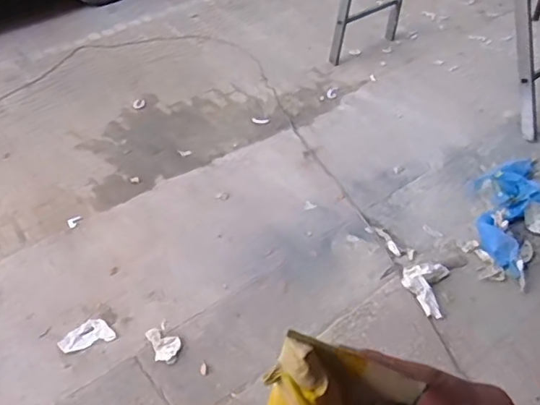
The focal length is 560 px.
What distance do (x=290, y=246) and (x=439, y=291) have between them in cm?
55.6

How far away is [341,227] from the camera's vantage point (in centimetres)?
215.5

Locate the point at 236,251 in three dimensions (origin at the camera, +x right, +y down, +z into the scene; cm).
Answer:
(-12.6, 18.5, 210.5)

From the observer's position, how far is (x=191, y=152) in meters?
2.770

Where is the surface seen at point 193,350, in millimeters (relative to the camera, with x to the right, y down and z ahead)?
(-243, 469, 1761)

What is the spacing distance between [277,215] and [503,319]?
2.978ft

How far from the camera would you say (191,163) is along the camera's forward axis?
106.64 inches

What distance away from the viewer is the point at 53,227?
242.9 cm

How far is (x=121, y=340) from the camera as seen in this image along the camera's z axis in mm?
1828

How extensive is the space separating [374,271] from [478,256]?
1.234 feet

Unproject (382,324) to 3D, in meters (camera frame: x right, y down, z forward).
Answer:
(0.369, 0.401, 1.828)

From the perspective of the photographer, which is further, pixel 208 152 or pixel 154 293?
pixel 208 152

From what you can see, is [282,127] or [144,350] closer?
[144,350]

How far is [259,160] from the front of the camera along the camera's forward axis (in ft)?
8.711

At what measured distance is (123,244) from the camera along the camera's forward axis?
225.4cm

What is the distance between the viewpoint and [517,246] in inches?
77.24

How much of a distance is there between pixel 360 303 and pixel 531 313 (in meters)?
0.560

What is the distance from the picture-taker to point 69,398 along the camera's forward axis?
1662 millimetres

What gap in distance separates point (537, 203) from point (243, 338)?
1.236 metres

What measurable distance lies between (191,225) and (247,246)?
0.932ft

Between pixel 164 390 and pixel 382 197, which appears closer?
pixel 164 390

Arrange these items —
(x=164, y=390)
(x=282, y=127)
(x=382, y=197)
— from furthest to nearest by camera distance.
(x=282, y=127), (x=382, y=197), (x=164, y=390)

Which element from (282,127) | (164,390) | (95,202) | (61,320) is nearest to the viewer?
(164,390)
